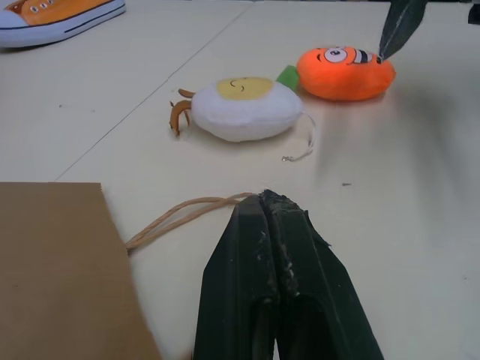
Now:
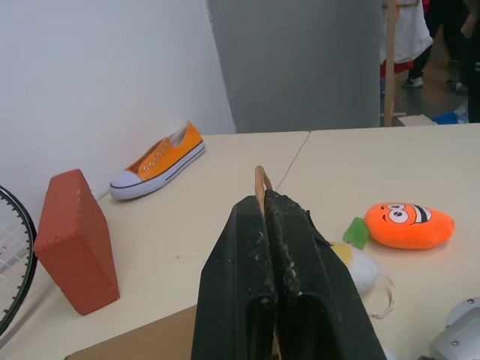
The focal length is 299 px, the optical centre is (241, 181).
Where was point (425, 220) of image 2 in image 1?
[365, 62]
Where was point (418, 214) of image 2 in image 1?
[359, 54]
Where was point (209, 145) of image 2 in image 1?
[132, 8]
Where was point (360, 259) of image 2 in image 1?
[281, 89]
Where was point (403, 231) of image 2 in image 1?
[338, 73]
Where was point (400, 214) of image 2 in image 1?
[337, 53]
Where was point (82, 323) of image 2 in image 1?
out of view
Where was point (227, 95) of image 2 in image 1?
out of view
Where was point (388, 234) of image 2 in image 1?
[320, 77]
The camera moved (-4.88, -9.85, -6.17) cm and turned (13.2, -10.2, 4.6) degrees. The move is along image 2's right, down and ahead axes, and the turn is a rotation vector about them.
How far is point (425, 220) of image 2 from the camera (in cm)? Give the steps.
In image 1: (365, 62)
Lens distortion: small
With the camera's turn undone = (365, 62) rotated by (-13.2, 10.2, -4.6) degrees = (414, 118)
Disparity in y = 118 - 220 = -102 px
Pixels from centre = 118 - 181 = -63 px
Depth = (focal length * move down - pixels from centre * move ahead) / disparity = (299 * (-9.85) - (-63) * (-6.17)) / (-102) = (-2945.15 - 388.71) / (-102) = -3333.86 / (-102) = 32.7 cm
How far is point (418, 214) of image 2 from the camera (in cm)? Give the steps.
In image 1: (359, 54)
Lens distortion: small
With the camera's turn undone = (359, 54) rotated by (-13.2, 10.2, -4.6) degrees = (406, 111)
Disparity in y = 111 - 214 = -103 px
Pixels from centre = 111 - 181 = -70 px
Depth = (focal length * move down - pixels from centre * move ahead) / disparity = (299 * (-9.85) - (-70) * (-6.17)) / (-103) = (-2945.15 - 431.9) / (-103) = -3377.05 / (-103) = 32.8 cm
